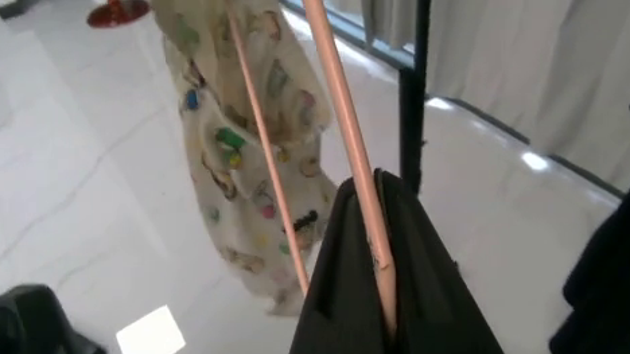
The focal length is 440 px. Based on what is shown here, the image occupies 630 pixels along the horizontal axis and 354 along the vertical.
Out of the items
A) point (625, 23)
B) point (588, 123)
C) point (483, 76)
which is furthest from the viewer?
point (483, 76)

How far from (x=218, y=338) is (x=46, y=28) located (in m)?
2.528

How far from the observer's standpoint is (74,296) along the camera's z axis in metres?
1.358

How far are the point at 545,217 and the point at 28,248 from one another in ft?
5.677

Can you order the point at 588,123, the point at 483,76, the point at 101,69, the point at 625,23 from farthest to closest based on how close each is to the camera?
the point at 101,69
the point at 483,76
the point at 588,123
the point at 625,23

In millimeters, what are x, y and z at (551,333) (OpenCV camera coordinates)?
(623, 411, 1092)

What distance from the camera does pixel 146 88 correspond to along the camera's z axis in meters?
2.185

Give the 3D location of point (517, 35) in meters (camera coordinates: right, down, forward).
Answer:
(0.676, -0.471, 1.432)

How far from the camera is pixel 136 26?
2.700 metres

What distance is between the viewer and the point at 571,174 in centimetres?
145.0

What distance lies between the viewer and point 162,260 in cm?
142.6

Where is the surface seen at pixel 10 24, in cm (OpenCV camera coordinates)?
(-196.1, -97.8, 291.2)

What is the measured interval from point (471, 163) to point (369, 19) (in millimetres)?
845

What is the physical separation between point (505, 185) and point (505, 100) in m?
0.340

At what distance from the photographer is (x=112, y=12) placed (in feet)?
9.351

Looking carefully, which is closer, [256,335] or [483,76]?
[256,335]

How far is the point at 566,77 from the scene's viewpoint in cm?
134.3

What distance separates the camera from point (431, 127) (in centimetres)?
173.2

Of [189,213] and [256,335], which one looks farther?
[189,213]

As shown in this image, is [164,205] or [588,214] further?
[164,205]

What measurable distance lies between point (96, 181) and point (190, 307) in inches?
29.68

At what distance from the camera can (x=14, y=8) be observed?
3021 millimetres

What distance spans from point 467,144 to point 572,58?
46.1cm
